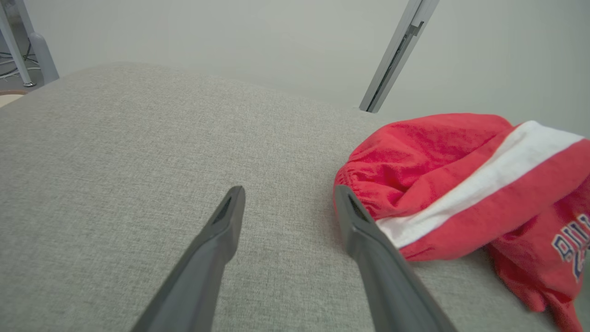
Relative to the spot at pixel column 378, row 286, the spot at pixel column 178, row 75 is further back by 26.7 centimeters.
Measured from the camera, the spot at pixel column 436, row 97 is 70.1 centimeters away.
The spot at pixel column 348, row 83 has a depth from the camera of 68.3 centimeters.
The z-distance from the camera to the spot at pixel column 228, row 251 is 8.1 centimeters.
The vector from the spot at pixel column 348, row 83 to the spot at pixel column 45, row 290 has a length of 73.2 centimeters.
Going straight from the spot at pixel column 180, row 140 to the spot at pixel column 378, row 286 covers 20.9 centimeters.
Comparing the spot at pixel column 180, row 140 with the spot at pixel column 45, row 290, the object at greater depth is the spot at pixel column 180, row 140.
